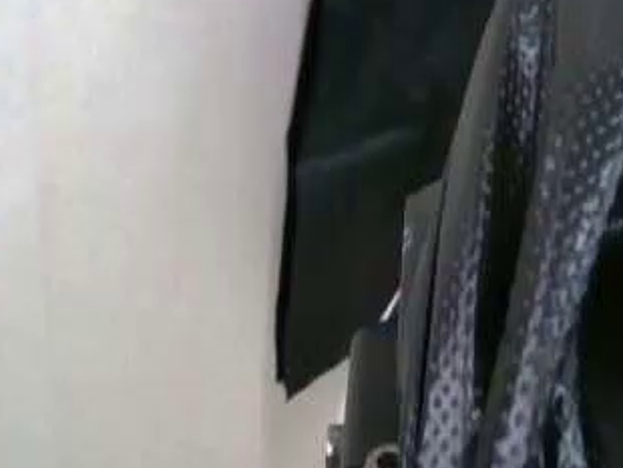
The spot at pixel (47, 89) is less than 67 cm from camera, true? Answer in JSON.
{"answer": true}
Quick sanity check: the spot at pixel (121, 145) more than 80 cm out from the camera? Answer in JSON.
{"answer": false}
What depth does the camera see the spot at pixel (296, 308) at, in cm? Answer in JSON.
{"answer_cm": 35.1}
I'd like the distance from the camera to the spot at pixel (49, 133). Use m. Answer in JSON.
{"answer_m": 0.359}
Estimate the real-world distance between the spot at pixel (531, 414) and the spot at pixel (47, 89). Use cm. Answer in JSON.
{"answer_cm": 32.1}
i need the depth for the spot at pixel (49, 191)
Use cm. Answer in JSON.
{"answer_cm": 37.4}
